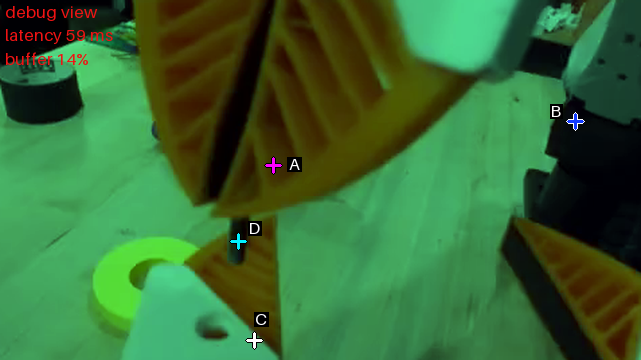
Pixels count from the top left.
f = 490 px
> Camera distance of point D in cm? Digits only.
9.9
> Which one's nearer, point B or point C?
point C
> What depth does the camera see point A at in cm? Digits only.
9.4
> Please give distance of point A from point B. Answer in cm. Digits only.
38.4
